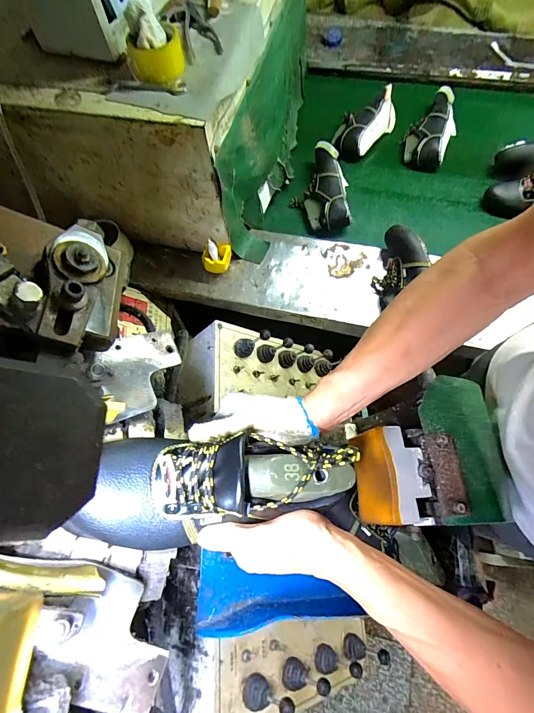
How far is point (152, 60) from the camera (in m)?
0.610
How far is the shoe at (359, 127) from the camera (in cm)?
108.9
